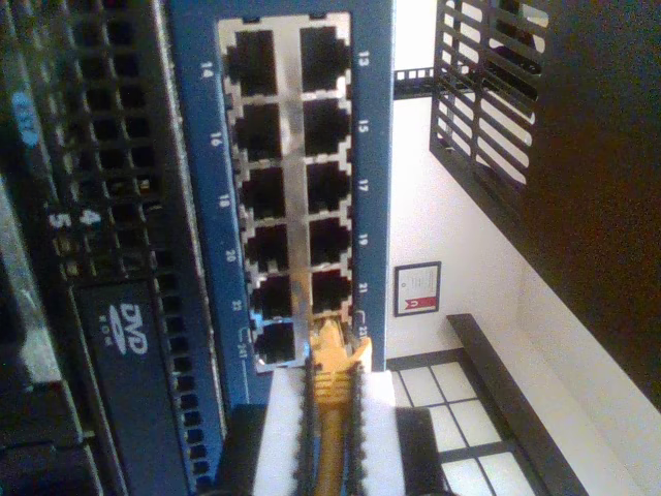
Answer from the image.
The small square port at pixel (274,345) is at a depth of 16 cm.
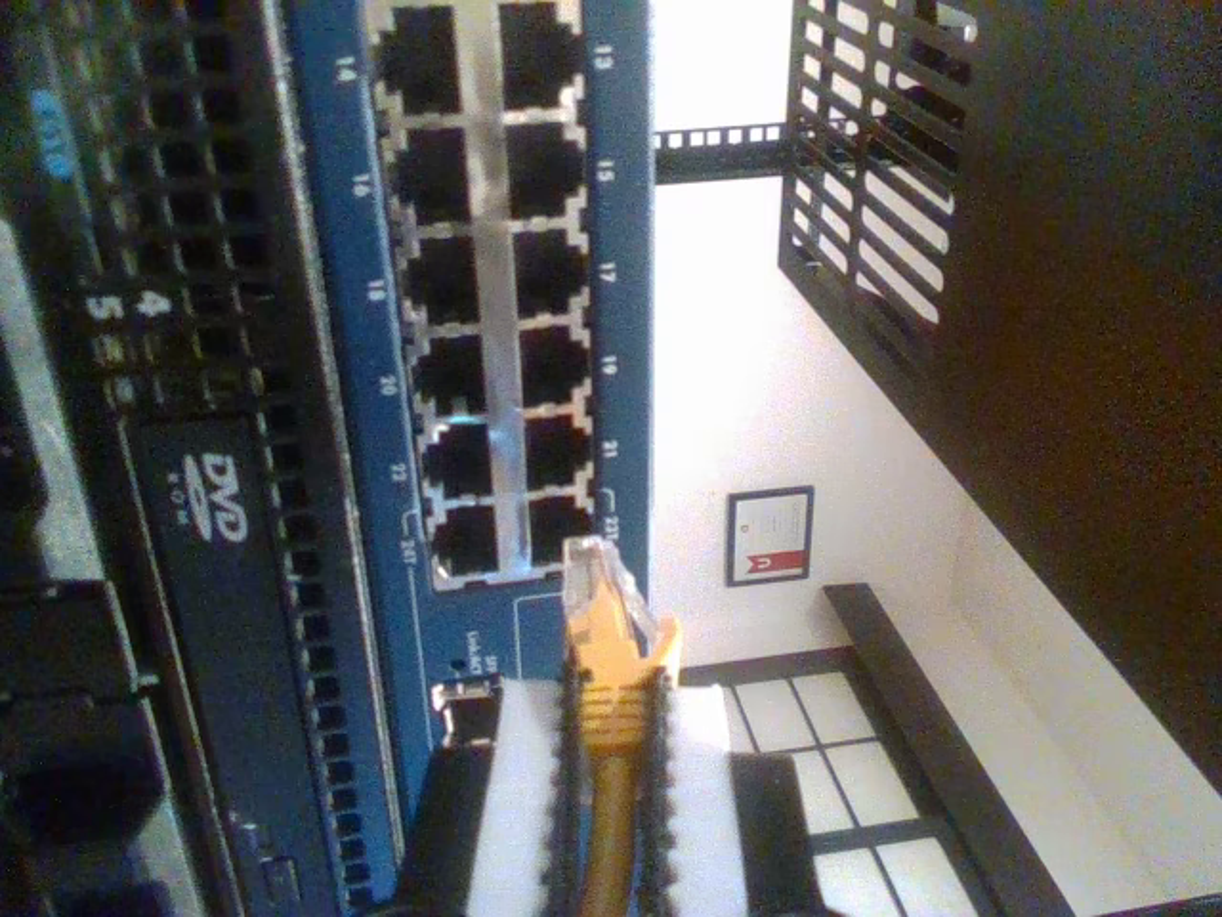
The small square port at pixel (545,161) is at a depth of 15 cm.
